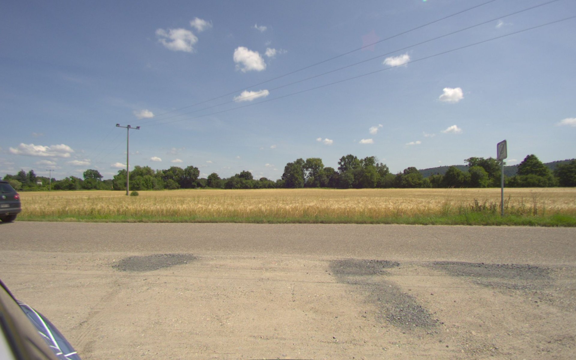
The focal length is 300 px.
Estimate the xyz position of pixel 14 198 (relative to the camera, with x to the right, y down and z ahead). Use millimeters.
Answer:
(-9512, 683, 10569)

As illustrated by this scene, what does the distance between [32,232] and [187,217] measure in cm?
474

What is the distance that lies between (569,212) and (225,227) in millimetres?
12746

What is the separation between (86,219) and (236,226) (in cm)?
706

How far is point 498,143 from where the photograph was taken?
11.2 meters

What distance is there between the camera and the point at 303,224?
10381 millimetres

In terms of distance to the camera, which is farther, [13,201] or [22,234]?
[13,201]

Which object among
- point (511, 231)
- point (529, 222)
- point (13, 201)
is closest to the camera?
point (511, 231)

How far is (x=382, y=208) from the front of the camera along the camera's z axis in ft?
40.0

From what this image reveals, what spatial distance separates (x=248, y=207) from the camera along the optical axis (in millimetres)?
13061

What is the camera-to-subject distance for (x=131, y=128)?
179 feet

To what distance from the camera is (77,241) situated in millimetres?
7665

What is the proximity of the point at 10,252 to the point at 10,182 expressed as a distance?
5.80 m

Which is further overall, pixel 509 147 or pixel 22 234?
pixel 509 147

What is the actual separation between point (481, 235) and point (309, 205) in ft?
21.2

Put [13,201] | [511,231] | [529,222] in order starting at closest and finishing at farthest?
[511,231], [529,222], [13,201]

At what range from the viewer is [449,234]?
7871 mm

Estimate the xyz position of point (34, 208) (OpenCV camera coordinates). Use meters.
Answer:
(-9.40, 1.10, 11.27)

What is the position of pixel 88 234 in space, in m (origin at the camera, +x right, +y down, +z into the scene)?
(-5.72, 1.58, 8.77)

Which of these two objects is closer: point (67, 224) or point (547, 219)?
point (547, 219)

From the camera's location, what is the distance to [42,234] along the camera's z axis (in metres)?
8.61

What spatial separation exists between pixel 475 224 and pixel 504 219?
0.95 m

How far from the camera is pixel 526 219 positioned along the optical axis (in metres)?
9.74
